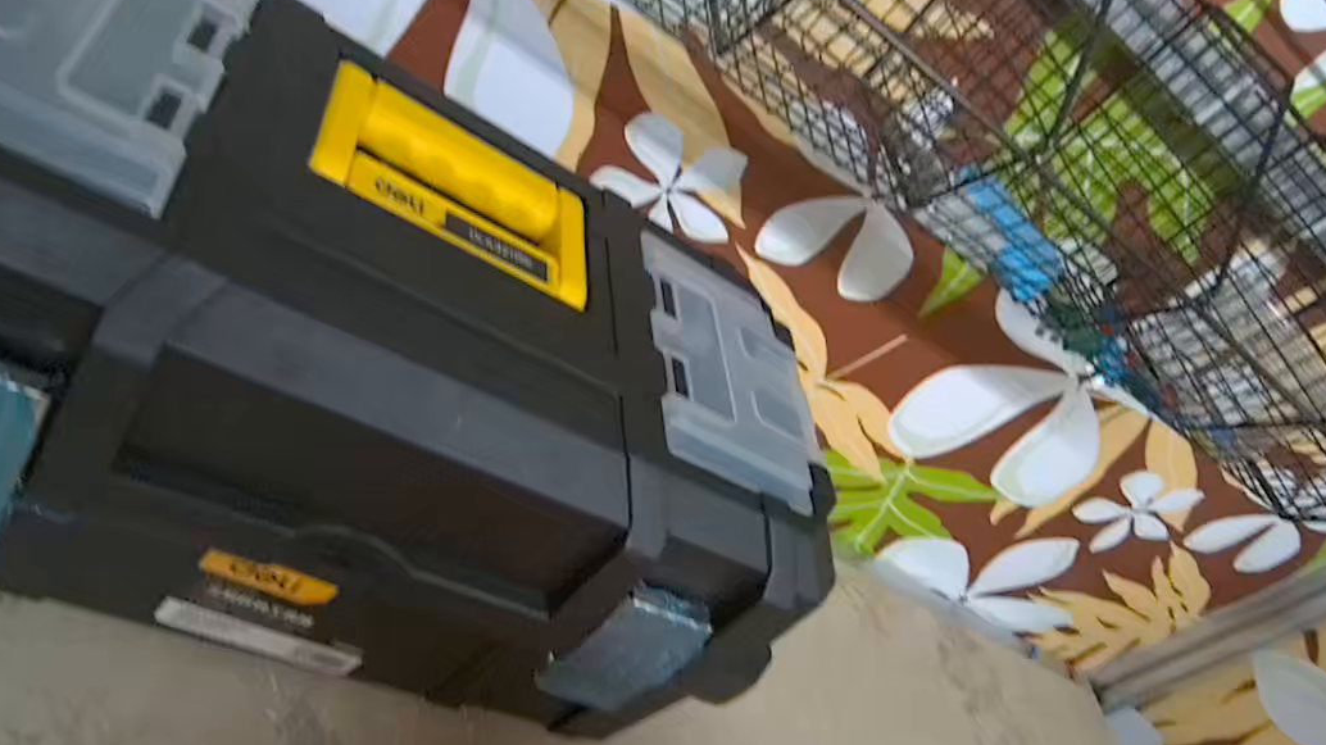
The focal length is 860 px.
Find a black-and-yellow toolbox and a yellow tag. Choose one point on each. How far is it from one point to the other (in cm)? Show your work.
Black-and-yellow toolbox: at (92, 298), depth ~ 23.7 cm
Yellow tag: at (307, 591), depth ~ 33.6 cm
Difference in the image plane ~ 10.2 cm
Depth difference = 33.6 - 23.7 = 9.9 cm
Distance = sqrt(difference in the image plane**2 + depth difference**2) = sqrt(10.2**2 + 9.9**2) = 14.2 cm
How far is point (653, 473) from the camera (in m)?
0.327
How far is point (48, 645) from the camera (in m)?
0.337
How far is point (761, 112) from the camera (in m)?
0.500
